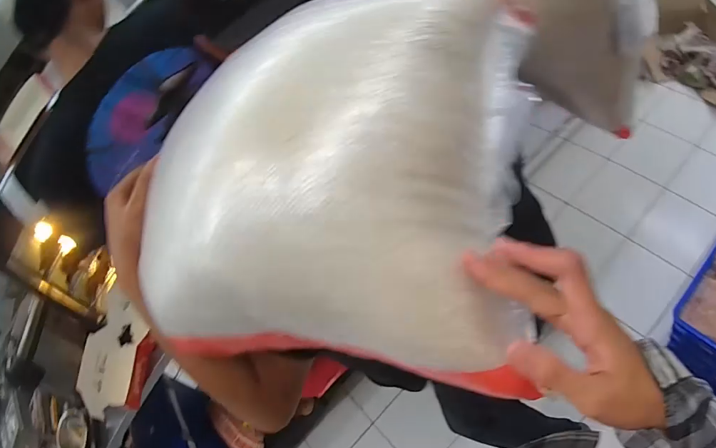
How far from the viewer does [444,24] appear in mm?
330

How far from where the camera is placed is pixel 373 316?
30.2 centimetres

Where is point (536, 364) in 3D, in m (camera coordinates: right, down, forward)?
(0.097, 0.079, 0.221)

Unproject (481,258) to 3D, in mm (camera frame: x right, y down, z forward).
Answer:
(81, 22, 279)

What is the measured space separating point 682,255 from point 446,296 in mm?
1545

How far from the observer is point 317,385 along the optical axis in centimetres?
150.1

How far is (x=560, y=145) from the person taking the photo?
1805 mm

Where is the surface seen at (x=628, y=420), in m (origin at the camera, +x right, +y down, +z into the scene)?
(0.154, 0.116, 0.202)

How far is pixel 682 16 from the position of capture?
5.703 ft

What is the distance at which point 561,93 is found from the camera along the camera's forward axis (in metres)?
0.588

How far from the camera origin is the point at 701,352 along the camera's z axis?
0.853 metres

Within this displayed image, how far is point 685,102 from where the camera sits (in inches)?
61.84

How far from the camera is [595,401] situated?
205 millimetres
